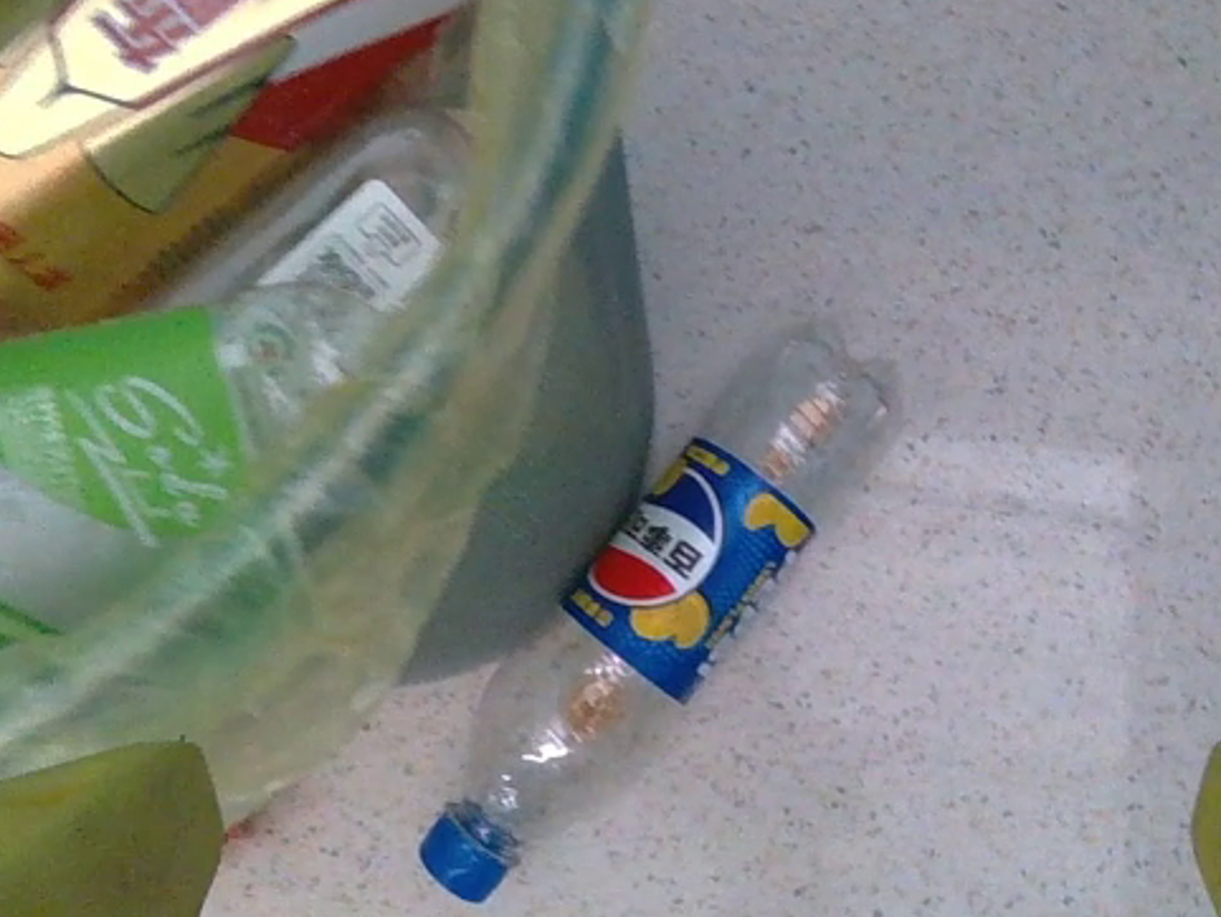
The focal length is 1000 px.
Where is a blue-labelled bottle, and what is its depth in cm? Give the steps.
Position in the image: (573, 715)
Edges: (438, 880), (857, 363)
Span in pixels = sqrt((857 - 438)**2 + (880 - 363)**2) = 665 px
True span ~ 22.7 cm
Distance = focal length * true span / span in pixels = 1000 * 22.7 / 665 = 34.1 cm
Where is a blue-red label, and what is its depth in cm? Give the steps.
Position in the image: (715, 533)
Edges: (619, 656), (760, 480)
Span in pixels = sqrt((760 - 619)**2 + (656 - 480)**2) = 226 px
True span ~ 7.5 cm
Distance = focal length * true span / span in pixels = 1000 * 7.5 / 226 = 33.2 cm
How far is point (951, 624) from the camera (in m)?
0.377
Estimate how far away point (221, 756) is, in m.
0.157
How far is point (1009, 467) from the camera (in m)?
0.391
